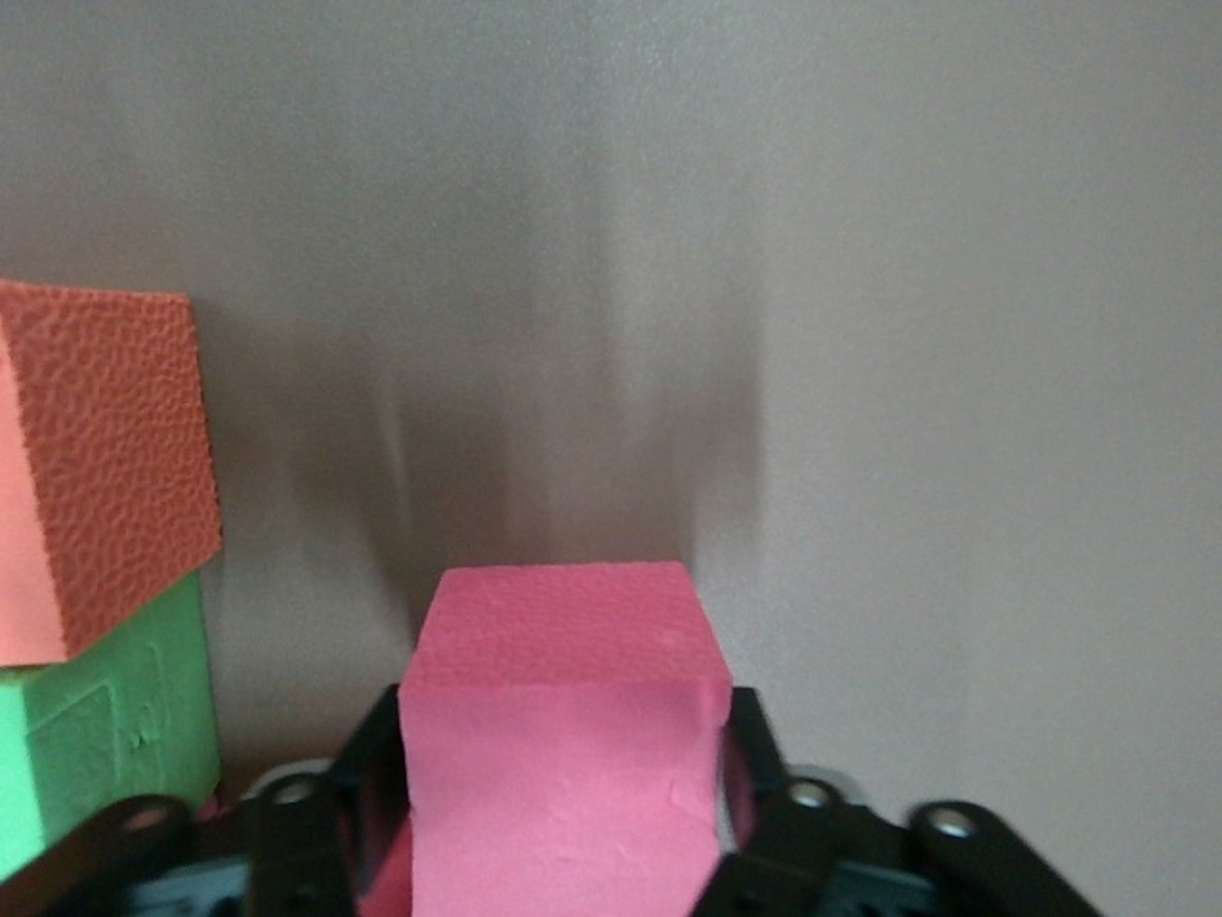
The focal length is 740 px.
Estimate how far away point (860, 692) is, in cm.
19.7
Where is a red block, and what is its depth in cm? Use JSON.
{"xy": [566, 688], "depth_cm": 12.8}
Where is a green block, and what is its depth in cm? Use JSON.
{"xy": [111, 725], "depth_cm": 14.2}
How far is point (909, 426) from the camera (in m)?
0.182
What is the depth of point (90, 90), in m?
0.152
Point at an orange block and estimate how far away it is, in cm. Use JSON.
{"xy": [107, 488], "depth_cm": 13.0}
